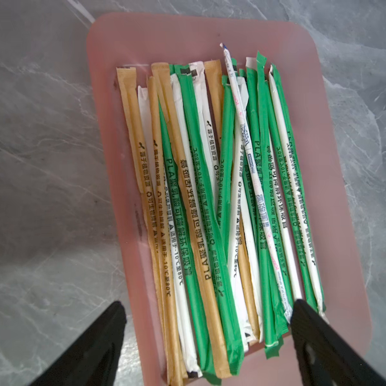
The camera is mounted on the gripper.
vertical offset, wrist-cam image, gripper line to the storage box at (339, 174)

Up 12 millimeters

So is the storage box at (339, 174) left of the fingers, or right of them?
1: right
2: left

1

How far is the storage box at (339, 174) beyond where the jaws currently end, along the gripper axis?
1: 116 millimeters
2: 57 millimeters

1

